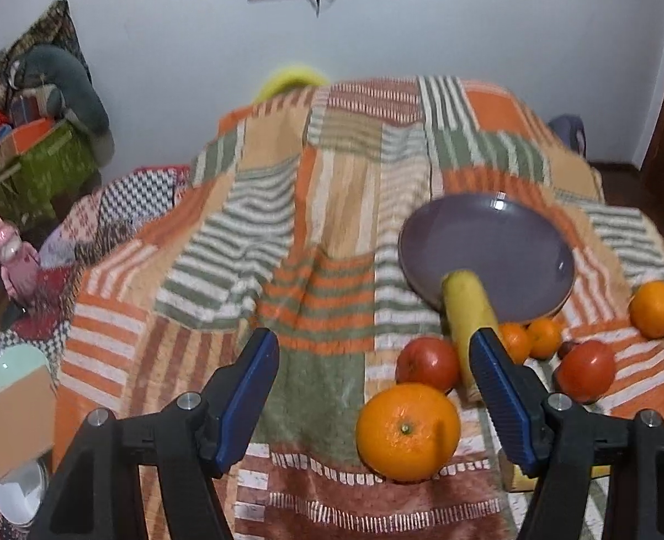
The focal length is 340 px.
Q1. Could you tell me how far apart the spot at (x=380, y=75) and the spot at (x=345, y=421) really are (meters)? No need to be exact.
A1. 1.28

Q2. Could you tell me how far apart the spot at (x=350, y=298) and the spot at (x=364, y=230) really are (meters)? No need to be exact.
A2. 0.10

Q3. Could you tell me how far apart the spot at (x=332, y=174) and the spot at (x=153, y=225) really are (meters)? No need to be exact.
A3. 0.25

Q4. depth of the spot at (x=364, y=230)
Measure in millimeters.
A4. 383

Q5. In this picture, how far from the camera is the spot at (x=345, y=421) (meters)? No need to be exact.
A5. 0.23

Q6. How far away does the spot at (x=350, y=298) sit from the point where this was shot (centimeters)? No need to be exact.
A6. 31

